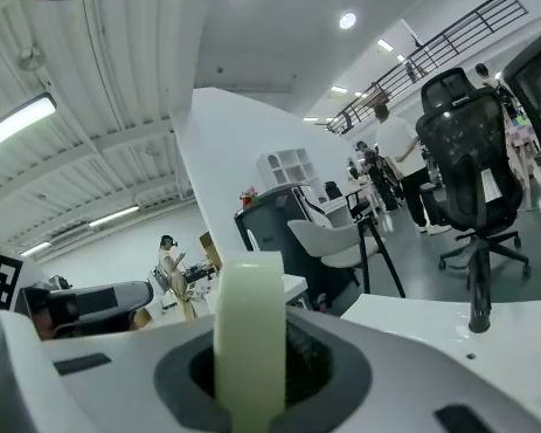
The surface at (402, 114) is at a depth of four hundred twenty-seven centimetres.
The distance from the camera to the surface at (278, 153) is three hundred three centimetres.
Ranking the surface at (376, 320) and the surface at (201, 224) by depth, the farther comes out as the surface at (201, 224).
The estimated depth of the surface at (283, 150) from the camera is three hundred sixteen centimetres.
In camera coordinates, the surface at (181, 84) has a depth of one hundred forty-one centimetres.
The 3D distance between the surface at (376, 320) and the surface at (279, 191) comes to one hundred seventeen centimetres.
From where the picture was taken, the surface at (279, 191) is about one hundred forty-four centimetres away.
